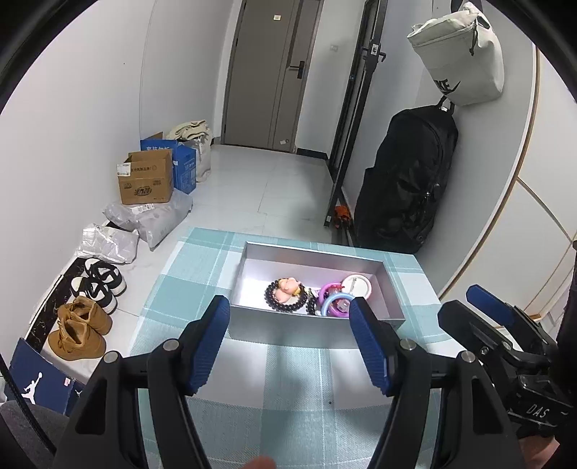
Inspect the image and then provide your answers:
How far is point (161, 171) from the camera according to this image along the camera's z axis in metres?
0.847

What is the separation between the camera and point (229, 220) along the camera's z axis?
1.141 m

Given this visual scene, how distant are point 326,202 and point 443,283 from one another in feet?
3.709

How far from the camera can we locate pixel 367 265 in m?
0.280

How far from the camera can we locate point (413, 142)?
0.422 meters

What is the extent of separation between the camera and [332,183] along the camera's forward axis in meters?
1.843

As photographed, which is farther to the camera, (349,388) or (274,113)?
(274,113)

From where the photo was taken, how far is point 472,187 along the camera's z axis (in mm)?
366

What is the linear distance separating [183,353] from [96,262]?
0.927 meters

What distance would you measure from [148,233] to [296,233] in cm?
72.6

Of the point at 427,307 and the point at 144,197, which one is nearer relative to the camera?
the point at 427,307

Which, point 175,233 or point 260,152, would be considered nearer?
point 175,233

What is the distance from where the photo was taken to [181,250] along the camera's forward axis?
311 millimetres

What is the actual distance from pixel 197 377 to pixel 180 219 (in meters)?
1.111

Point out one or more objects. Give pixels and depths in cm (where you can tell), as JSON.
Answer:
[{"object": "door", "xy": [271, 72], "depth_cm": 179.4}, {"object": "round white-and-pink badge", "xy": [357, 285], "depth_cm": 28.3}, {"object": "black backpack", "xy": [408, 180], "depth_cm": 44.7}, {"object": "silver open box", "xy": [391, 289], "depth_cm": 24.2}, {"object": "dark bead bracelet", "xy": [285, 301]}, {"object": "teal checked tablecloth", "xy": [289, 375], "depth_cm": 20.0}]

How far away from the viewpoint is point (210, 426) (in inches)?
5.58

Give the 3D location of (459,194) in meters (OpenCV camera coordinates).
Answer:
(0.418, -0.126, 0.413)

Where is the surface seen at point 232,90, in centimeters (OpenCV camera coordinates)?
(-59.8, -167.9, 191.9)
